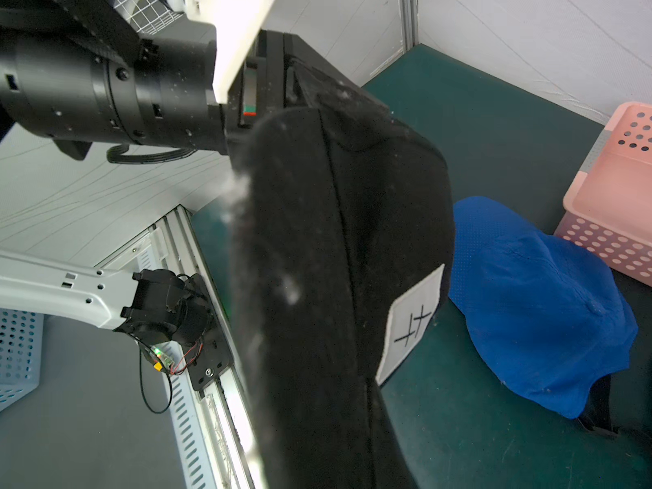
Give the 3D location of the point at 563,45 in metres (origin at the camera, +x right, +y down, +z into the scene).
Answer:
(0.427, -0.333, 0.452)

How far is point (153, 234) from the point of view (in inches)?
27.12

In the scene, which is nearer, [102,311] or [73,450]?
[102,311]

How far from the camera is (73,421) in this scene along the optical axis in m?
0.52

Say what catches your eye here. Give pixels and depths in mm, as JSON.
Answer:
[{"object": "blue cap", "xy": [538, 304], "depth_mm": 296}]

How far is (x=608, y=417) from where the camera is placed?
0.960 feet

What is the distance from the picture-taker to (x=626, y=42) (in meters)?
0.38

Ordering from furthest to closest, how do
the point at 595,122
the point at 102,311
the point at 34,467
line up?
the point at 34,467
the point at 595,122
the point at 102,311

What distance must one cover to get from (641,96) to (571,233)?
270mm

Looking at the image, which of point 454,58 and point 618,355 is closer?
point 618,355

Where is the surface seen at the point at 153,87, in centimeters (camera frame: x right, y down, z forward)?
(-9.3, -7.9, 15.5)

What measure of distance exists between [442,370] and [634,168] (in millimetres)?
429

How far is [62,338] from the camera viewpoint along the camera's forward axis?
626 mm

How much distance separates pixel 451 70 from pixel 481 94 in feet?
0.39

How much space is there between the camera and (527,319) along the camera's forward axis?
305 millimetres

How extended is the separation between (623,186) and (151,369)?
836 mm

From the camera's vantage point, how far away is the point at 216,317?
518 mm

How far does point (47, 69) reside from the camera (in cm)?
14.2
